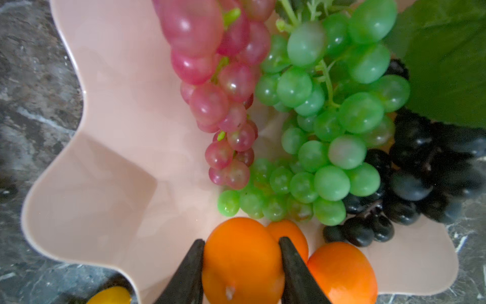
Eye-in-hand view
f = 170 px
Does the direction the gripper faces take it within 4 cm of the pale pink fruit bowl at pixel x=120, y=204?
1) No
2) Yes
=> 1
how far away is the tangerine at pixel x=243, y=277 from the camera in this shot
1) 7 cm
2) 21 cm
3) 12 cm
4) 37 cm
=> 1
